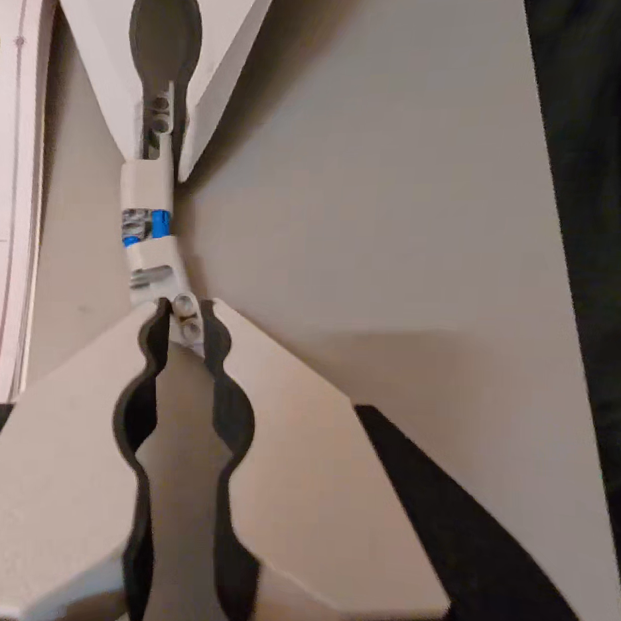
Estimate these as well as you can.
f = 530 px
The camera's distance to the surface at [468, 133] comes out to 206 mm.
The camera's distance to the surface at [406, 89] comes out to 206 mm.
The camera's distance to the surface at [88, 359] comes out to 100 mm.
